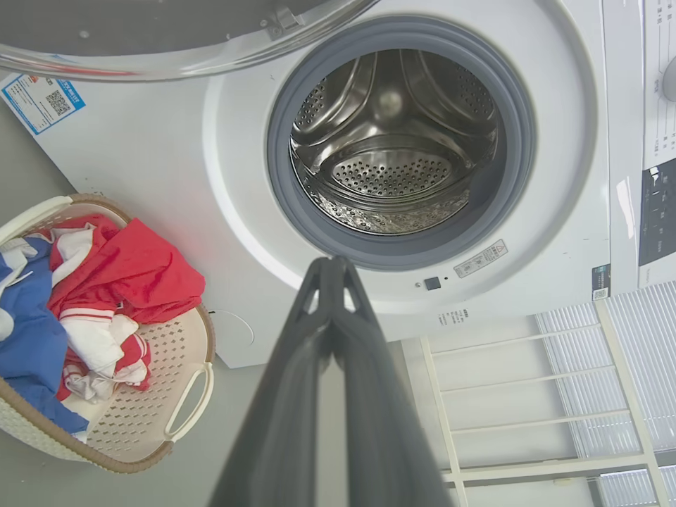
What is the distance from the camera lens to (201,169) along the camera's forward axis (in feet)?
1.537

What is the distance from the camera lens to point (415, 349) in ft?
6.810

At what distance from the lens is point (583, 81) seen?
1.175ft

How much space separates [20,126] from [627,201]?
2.797 feet

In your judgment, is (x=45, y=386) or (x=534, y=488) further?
(x=534, y=488)

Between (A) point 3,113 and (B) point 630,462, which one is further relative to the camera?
(B) point 630,462

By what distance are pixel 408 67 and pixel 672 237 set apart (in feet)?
1.788

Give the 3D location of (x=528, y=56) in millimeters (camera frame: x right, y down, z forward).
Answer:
(208, -215, 360)

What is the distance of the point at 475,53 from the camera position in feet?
1.214

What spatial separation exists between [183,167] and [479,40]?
1.311ft

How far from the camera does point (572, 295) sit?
517 millimetres

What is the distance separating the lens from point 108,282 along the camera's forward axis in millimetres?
469

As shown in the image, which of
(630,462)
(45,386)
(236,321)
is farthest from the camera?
(630,462)

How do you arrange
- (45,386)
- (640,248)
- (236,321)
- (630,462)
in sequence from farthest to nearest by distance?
(630,462)
(236,321)
(640,248)
(45,386)

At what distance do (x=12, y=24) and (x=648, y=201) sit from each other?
0.660 m

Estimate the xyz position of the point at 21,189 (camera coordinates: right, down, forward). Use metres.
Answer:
(-0.441, -0.090, 0.470)

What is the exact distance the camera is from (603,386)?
1604mm

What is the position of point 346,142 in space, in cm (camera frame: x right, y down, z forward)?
(2.0, -26.8, 82.7)

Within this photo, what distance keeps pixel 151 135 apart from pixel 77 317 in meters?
0.245

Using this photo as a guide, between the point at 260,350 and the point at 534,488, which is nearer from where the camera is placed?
the point at 260,350

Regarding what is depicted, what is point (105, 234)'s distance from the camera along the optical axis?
0.434m

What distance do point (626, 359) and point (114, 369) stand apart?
2.048 meters

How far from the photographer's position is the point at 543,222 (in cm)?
46.5
